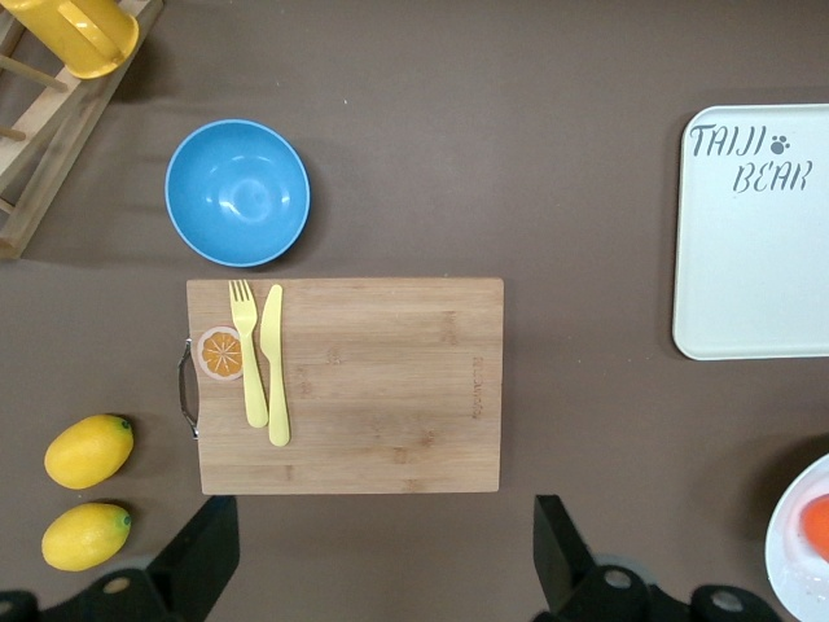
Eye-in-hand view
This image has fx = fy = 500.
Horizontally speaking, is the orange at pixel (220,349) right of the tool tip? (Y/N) N
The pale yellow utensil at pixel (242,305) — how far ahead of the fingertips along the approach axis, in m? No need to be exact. 0.36 m or so.
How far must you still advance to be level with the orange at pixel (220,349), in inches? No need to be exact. Looks like 14 in.
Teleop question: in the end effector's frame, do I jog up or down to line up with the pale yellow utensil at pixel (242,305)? It's up.
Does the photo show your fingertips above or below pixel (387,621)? In the photo, the fingertips are above pixel (387,621).
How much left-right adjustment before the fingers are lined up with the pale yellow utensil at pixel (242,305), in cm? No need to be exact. Just about 17 cm to the left.
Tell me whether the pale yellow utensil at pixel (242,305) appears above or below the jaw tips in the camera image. The pale yellow utensil at pixel (242,305) appears above the jaw tips in the camera image.
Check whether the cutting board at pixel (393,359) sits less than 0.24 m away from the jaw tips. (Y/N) N
